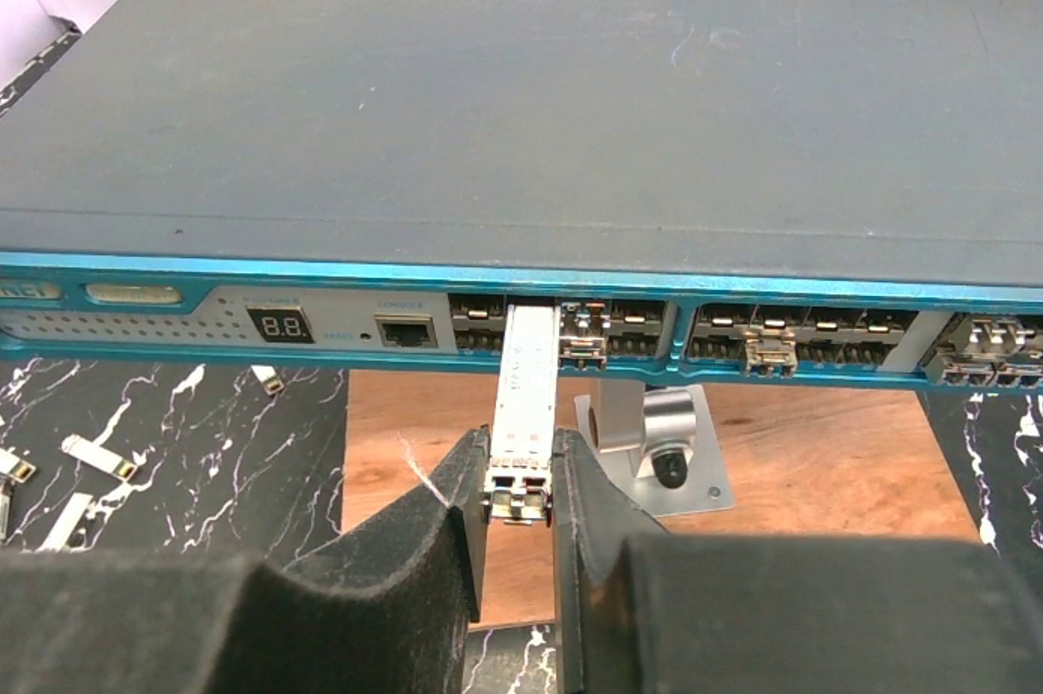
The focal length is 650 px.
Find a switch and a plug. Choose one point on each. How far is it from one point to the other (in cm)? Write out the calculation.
Switch: pixel (669, 150), depth ≈ 19.4 cm
Plug: pixel (525, 394), depth ≈ 14.6 cm
Offset in the image plane ≈ 8.2 cm
Depth offset = 19.4 − 14.6 = 4.8 cm
Total distance = √(offset in the image plane² + depth offset²) = √(8.2² + 4.8²) = 9.5 cm
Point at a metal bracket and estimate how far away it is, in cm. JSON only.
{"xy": [662, 439], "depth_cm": 42.0}
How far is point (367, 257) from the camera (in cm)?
16.7
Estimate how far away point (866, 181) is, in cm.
18.6
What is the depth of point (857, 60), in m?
0.227
